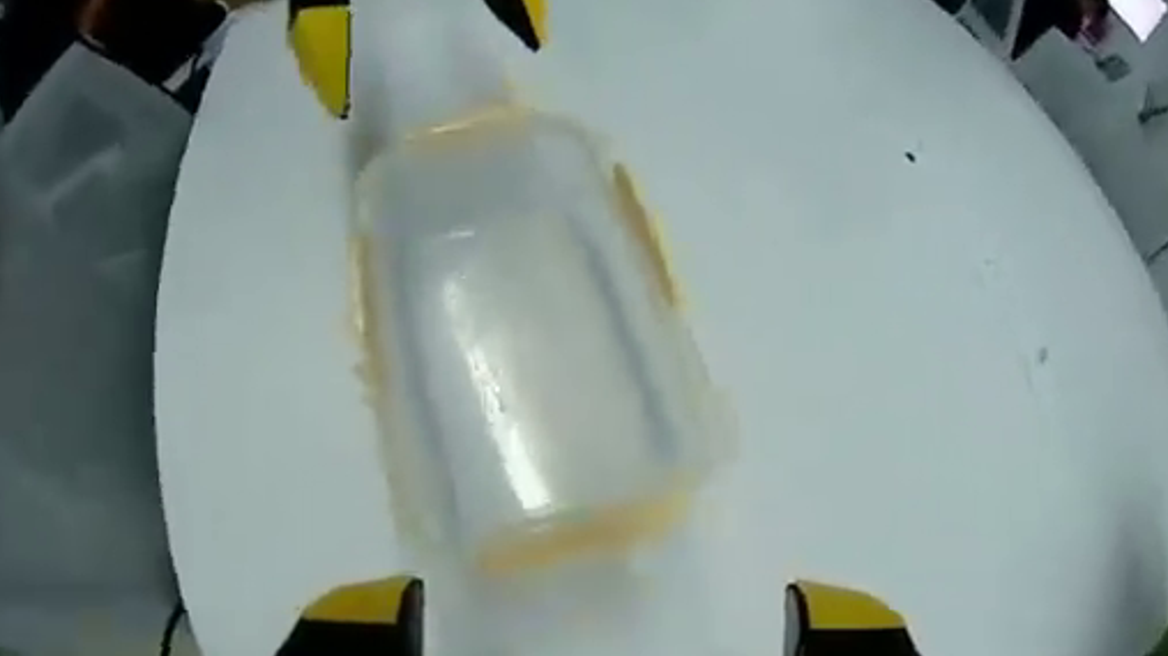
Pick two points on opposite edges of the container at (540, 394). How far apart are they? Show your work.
Physical size ≈ 16.3 cm
Edge pixels: (366, 371), (676, 302)
Size in pixels = sqrt((676 - 366)^2 + (371 - 302)^2) = 318 px
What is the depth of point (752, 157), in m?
0.304
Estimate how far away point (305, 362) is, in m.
0.220
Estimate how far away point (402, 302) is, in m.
0.238
